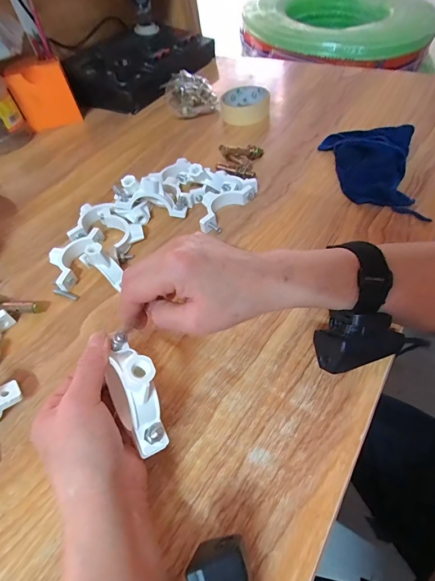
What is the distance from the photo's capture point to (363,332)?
0.783ft

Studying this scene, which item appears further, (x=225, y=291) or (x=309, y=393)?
(x=309, y=393)

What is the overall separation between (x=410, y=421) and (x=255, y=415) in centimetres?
34.9

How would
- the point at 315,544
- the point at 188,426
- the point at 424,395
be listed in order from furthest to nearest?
the point at 424,395 > the point at 188,426 > the point at 315,544

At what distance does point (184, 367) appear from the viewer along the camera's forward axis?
29.9cm

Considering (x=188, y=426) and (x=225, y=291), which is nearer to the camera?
(x=225, y=291)

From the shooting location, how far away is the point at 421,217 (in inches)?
14.73

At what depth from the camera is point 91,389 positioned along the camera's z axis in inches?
8.38

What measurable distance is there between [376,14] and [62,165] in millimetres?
1125

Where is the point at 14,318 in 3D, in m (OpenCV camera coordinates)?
(-0.214, 0.029, 0.357)

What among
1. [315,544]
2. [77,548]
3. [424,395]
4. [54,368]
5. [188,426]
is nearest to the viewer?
[77,548]

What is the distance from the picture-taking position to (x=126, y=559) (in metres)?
0.172

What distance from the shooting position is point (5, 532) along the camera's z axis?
23.7cm

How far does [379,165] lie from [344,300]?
0.249 metres

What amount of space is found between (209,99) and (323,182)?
0.319m

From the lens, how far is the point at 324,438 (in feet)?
0.809

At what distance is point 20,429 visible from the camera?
28.6cm

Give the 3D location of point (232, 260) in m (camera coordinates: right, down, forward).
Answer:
(0.010, -0.020, 0.218)

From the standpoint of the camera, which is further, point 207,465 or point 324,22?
point 324,22

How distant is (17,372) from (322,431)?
279 millimetres

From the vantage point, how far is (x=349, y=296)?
9.45 inches

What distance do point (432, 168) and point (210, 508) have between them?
477mm

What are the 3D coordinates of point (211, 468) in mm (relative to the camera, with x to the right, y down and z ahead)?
(-4, 132, 247)
